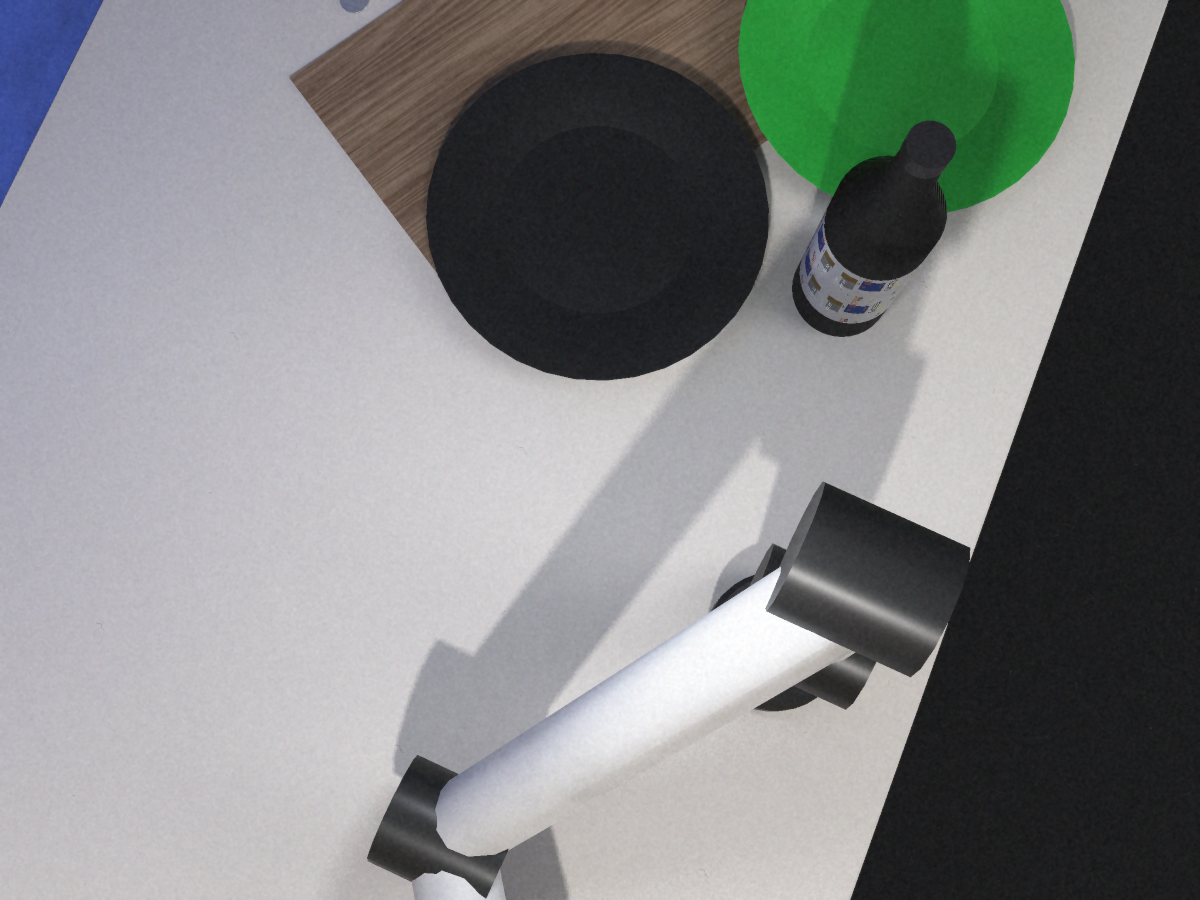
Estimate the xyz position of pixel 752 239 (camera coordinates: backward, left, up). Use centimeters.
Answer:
(-119.5, -11.8, 16.3)

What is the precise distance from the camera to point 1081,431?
83.36 inches

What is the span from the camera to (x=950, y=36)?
124.2 centimetres

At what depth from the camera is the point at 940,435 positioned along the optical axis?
46.76 inches

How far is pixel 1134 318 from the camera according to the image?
7.050 feet

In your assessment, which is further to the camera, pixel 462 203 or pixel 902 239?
pixel 462 203

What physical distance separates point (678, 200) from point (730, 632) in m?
0.468

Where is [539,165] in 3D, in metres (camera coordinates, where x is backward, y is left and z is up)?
(-1.213, 0.048, 0.223)

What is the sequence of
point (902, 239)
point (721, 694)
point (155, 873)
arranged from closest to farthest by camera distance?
point (721, 694)
point (902, 239)
point (155, 873)

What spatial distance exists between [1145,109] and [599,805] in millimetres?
1524

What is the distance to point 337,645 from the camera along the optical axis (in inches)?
45.16

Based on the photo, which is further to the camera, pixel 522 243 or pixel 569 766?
pixel 522 243

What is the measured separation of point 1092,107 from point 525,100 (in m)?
0.455

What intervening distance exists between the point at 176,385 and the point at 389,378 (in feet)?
0.532

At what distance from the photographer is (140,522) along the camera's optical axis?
3.806ft

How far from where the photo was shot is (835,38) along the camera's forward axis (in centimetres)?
123.9

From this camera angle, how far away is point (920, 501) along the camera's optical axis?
1.178 metres
